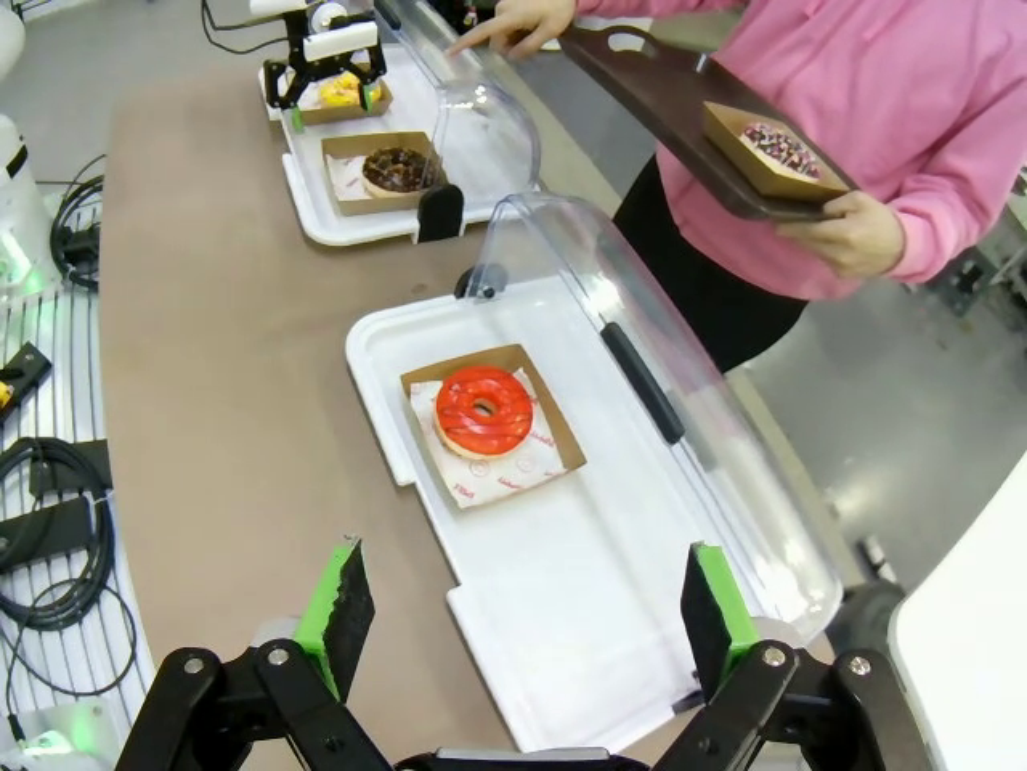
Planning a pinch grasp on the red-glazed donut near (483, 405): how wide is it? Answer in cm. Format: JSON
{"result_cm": 8.8}
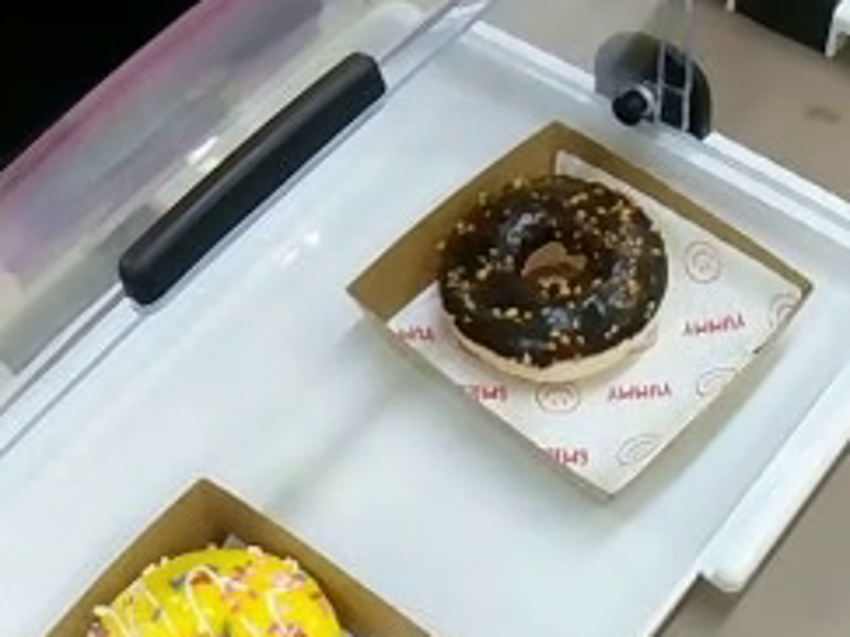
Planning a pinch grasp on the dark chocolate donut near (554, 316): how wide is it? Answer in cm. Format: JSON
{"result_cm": 9.1}
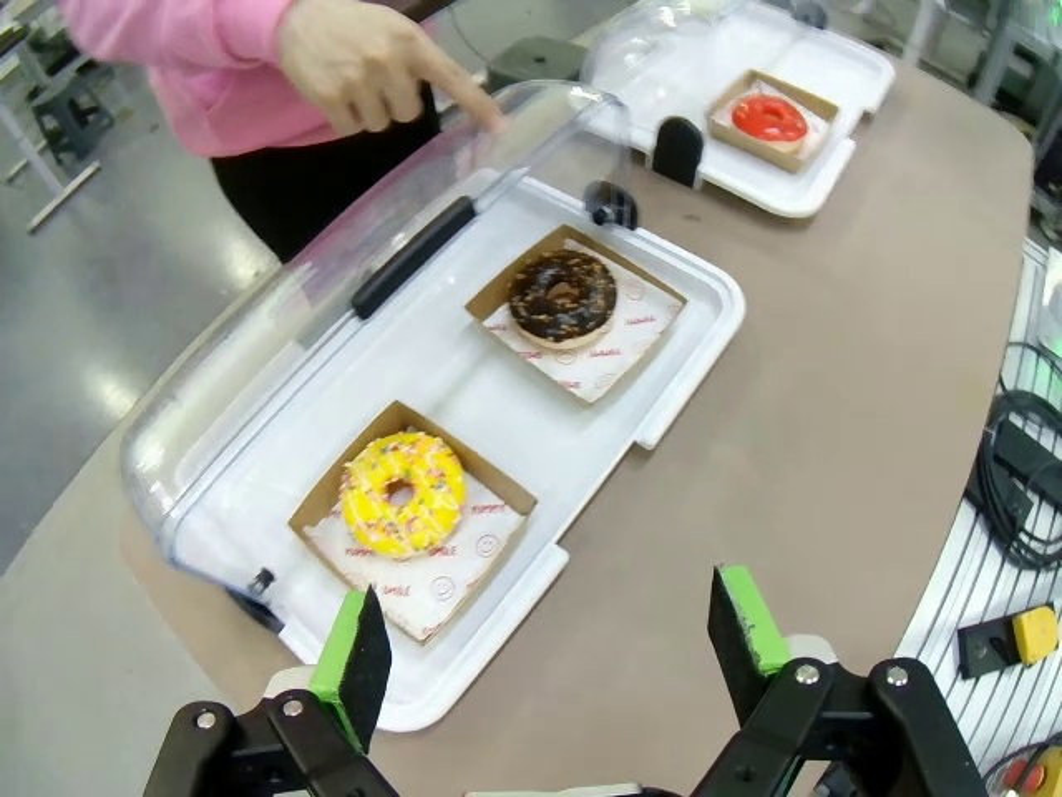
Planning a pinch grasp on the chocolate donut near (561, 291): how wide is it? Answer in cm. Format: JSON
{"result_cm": 8.9}
